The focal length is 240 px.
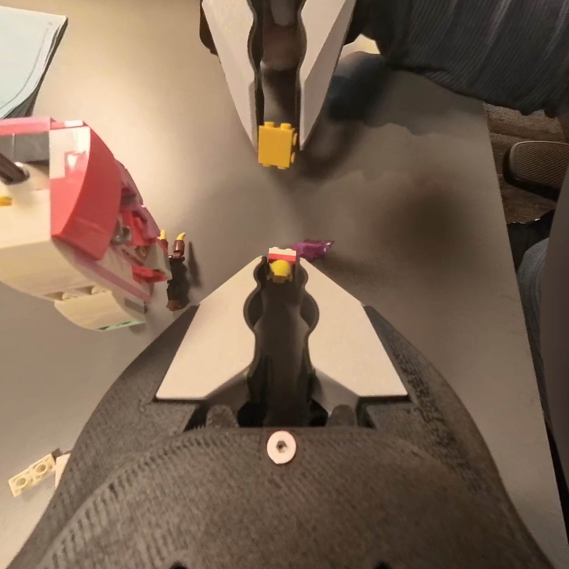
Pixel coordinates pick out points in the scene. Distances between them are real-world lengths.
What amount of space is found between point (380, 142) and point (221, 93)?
135 mm

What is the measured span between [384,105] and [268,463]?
0.269 meters

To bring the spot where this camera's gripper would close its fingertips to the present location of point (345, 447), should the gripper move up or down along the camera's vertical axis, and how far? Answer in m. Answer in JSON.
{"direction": "down", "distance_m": 0.049}

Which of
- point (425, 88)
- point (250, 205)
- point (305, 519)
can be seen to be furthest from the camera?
point (425, 88)

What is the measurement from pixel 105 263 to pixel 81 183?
0.078 ft

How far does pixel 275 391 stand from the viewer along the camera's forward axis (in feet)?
0.438

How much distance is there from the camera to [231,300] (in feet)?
0.323

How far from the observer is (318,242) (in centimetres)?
15.7

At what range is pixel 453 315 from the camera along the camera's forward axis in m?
0.160

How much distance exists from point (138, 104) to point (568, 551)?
1.258 ft

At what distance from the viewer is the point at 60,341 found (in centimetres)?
12.7

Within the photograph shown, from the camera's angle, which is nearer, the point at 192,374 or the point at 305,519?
the point at 305,519

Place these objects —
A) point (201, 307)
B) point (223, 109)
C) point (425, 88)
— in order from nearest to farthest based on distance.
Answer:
point (201, 307) → point (223, 109) → point (425, 88)

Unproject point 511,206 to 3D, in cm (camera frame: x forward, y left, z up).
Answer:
(108.4, -102.8, 35.6)

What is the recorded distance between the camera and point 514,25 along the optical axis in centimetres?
17.8

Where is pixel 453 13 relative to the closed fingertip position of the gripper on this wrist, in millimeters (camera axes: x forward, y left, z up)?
(22, -124, 183)

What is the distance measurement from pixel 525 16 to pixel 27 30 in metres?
0.374

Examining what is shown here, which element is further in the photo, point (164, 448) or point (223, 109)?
point (223, 109)

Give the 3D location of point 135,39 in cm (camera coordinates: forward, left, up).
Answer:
(19.5, 12.2, 20.0)

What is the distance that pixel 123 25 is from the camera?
0.198m

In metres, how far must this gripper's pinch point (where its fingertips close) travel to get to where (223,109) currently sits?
0.135

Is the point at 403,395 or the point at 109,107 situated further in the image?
the point at 109,107

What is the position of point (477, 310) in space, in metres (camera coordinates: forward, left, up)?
(0.164, -0.133, -0.018)

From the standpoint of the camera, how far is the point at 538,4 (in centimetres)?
17.2

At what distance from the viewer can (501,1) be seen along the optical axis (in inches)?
6.72

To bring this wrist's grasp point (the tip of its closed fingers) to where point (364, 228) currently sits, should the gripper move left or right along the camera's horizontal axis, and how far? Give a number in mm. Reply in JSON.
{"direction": "right", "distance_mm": 57}

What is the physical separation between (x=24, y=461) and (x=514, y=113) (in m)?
2.005
